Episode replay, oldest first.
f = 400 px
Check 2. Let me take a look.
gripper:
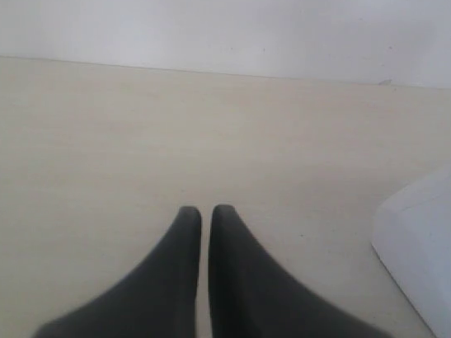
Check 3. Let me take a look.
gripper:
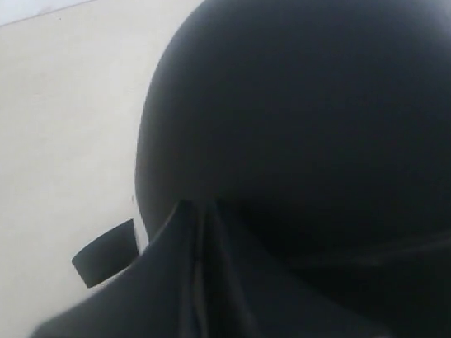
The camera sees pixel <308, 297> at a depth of 7 centimetres.
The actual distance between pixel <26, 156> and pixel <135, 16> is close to 28 centimetres.
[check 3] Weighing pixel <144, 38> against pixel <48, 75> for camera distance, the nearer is pixel <48, 75>.
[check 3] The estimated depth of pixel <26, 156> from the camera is 45 centimetres.
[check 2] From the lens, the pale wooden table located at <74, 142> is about 47 centimetres away.
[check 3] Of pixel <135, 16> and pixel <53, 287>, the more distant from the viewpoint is pixel <135, 16>.
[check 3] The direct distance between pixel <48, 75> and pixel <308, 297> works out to 51 centimetres.
